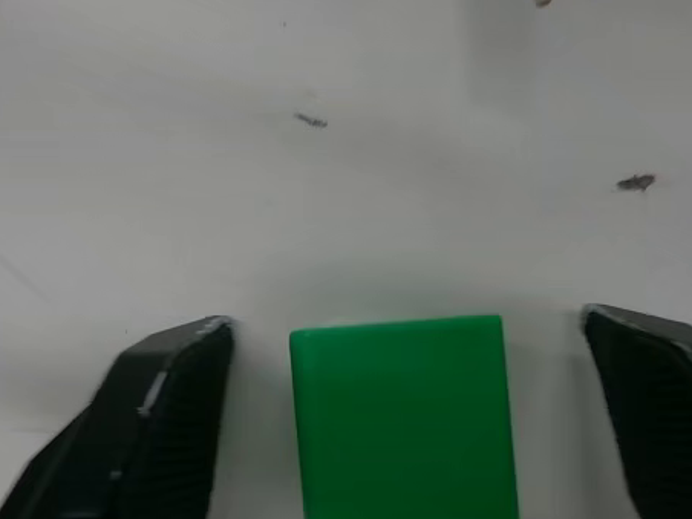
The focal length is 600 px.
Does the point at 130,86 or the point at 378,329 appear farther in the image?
the point at 130,86

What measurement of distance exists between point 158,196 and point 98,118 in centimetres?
1.8

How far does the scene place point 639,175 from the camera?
4.32 inches

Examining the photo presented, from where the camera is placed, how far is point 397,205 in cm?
10.6

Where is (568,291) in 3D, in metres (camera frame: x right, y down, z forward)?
(0.039, 0.006, 0.105)

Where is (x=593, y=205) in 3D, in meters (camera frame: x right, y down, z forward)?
(0.045, -0.010, 0.108)

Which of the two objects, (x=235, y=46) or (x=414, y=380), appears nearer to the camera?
(x=414, y=380)

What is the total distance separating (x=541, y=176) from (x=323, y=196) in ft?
0.13

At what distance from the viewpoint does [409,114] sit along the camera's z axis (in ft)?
0.36

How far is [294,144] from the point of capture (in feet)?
0.35

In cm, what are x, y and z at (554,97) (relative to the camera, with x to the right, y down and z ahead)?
(3.9, -3.0, 11.1)

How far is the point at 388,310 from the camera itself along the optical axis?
103 mm

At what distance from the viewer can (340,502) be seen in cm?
8.0

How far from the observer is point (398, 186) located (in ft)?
0.35

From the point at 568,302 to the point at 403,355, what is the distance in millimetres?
38

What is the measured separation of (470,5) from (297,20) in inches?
1.27

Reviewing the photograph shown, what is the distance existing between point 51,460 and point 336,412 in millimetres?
35

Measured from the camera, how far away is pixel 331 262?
0.10 m

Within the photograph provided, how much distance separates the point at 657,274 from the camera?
0.349ft

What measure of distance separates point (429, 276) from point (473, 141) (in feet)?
0.09

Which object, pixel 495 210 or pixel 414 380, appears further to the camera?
pixel 495 210
